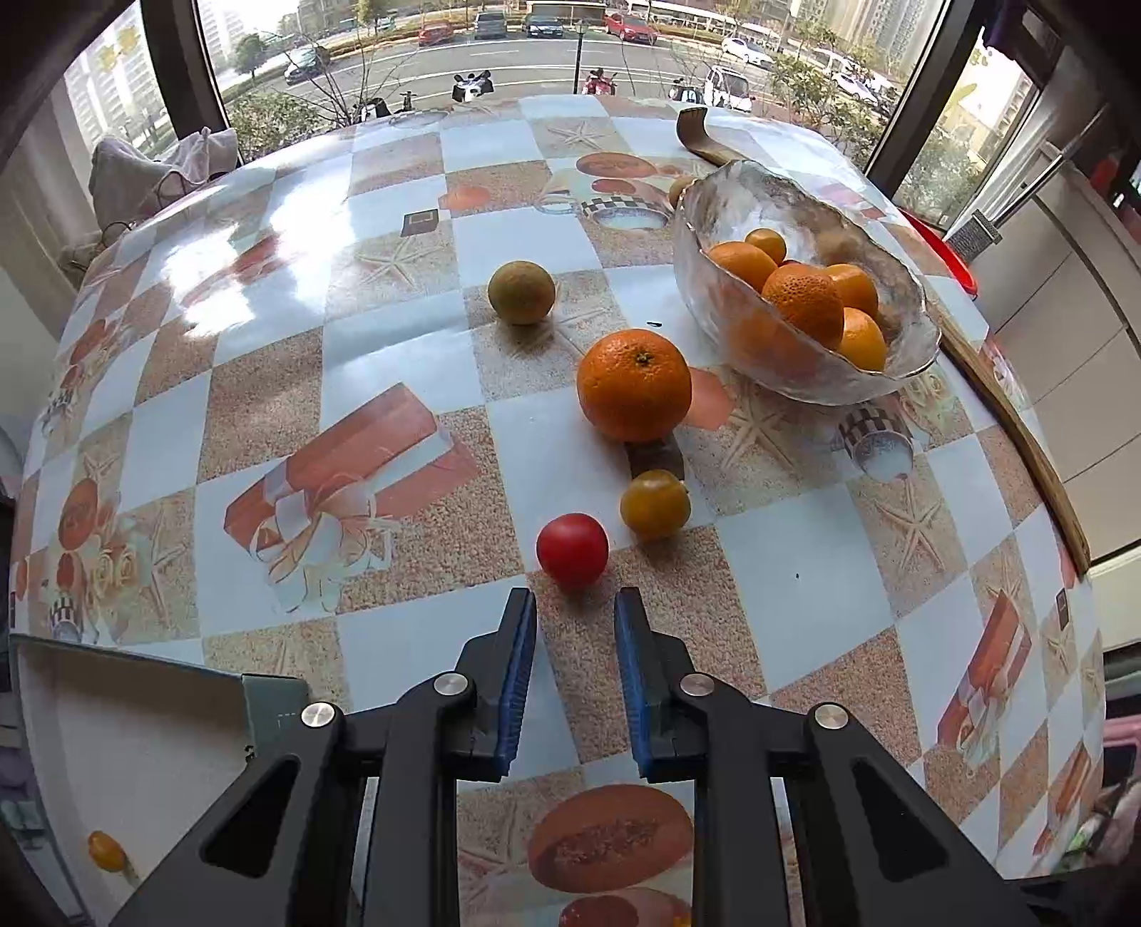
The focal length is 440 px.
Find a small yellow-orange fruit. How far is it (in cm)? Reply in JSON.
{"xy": [656, 503], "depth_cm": 13.0}
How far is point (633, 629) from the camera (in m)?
0.100
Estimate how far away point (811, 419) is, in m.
0.168
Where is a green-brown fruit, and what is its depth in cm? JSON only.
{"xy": [522, 291], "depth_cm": 15.6}
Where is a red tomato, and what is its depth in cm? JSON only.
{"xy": [572, 550], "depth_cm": 12.4}
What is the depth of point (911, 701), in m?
0.125
